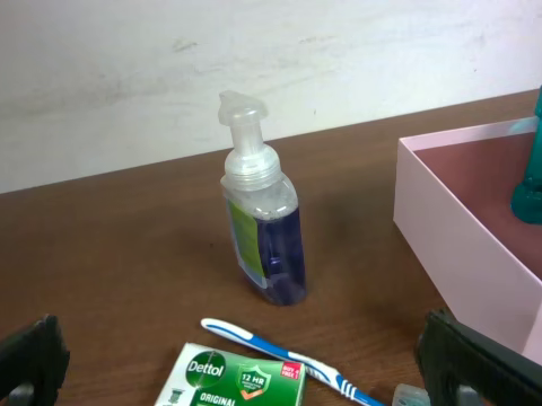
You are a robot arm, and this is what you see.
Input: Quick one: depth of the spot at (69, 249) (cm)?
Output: Its depth is about 43.5cm.
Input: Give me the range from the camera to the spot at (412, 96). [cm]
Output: About 62.6cm.
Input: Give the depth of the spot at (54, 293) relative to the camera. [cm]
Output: It's roughly 37.0cm from the lens.
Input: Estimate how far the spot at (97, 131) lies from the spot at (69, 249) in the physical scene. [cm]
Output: Straight line: 22.8cm.
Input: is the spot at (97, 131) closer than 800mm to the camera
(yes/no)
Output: yes
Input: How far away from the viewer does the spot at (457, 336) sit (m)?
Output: The depth is 0.082m.
